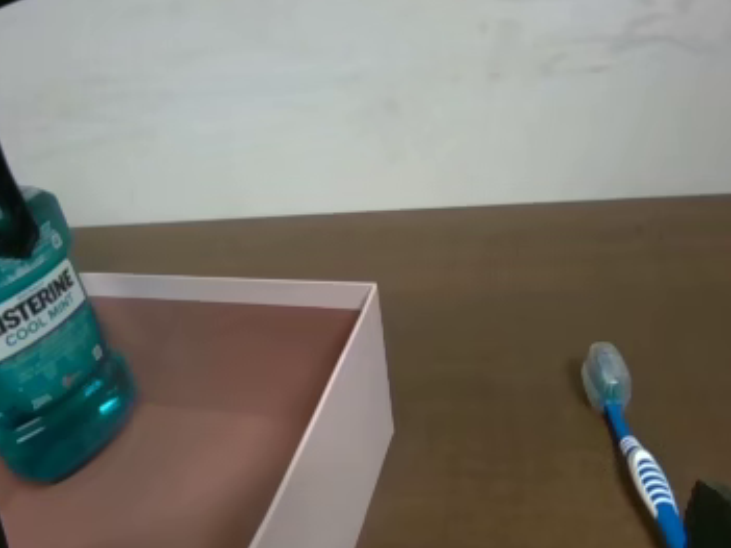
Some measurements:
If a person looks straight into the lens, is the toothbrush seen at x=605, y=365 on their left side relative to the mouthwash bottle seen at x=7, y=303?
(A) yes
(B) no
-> A
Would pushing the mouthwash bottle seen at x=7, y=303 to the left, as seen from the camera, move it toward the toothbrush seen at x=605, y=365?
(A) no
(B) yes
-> A
